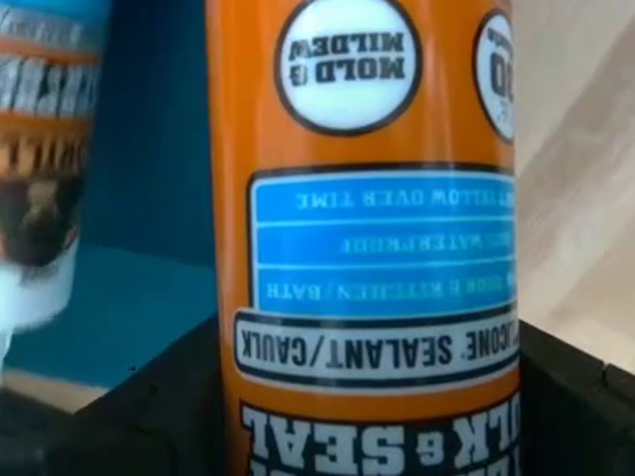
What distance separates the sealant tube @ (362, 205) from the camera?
0.061 m
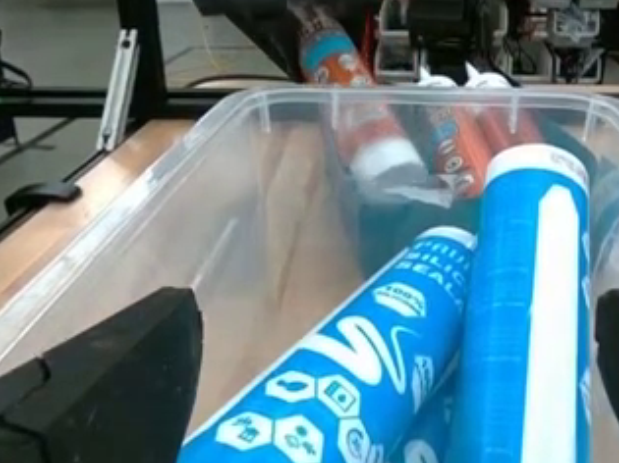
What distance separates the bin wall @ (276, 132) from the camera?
0.328 m
